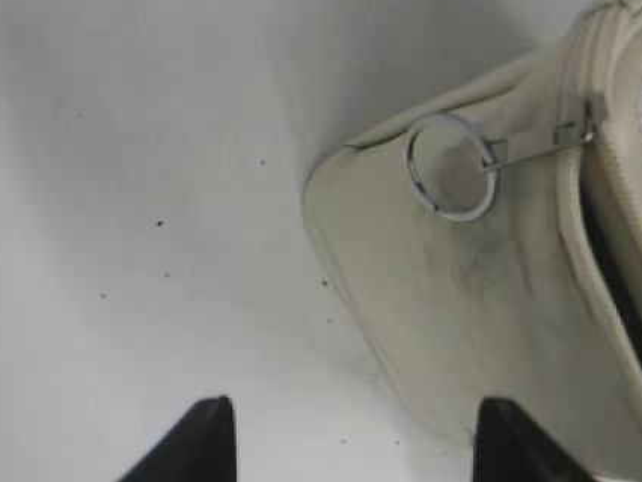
- what depth is point (525, 265) at
Answer in a sentence.
- The distance from the camera to point (525, 265) is 7.1 inches.
- Check: point (630, 26) nearer than 12 inches to camera? Return a boolean.
- True
- Quick one: depth of point (470, 205)? Answer in a sentence.
- The distance from the camera to point (470, 205) is 7.6 inches.
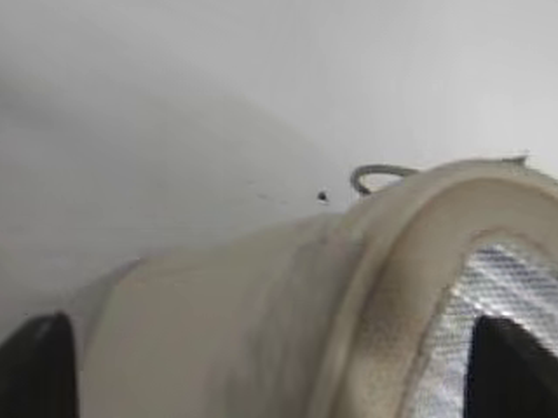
- what depth is point (372, 107) at
Answer in a sentence.
- The distance from the camera to point (372, 107) is 12.6 inches.
- Check: point (375, 101) nearer than 20 inches to camera? Return a boolean.
- True
- Quick one: depth of point (428, 239)? Answer in a sentence.
- The distance from the camera to point (428, 239) is 5.8 inches.
